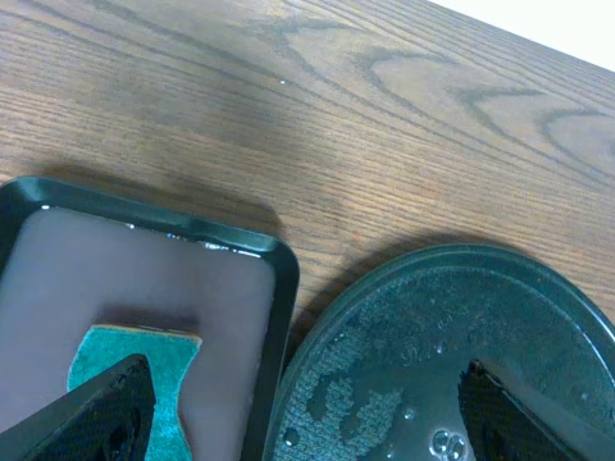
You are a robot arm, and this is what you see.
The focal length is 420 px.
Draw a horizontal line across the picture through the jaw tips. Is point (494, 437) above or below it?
In the picture, point (494, 437) is below the jaw tips.
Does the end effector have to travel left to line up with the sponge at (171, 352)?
Yes
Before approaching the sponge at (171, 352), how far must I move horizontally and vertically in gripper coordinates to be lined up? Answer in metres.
The alignment correction needed for the sponge at (171, 352) in the gripper's own frame is 0.084 metres to the left and 0.107 metres down.
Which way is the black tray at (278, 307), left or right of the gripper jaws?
Left!
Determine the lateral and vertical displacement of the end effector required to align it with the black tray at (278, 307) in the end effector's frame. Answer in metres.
Go 0.020 metres to the left and 0.108 metres down.
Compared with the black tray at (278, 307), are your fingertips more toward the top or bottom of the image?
The fingertips are closer to the bottom edge than the black tray at (278, 307).
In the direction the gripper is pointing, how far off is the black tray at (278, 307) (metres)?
0.172 metres or so.
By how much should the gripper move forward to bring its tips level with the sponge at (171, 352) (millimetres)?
About 125 millimetres.
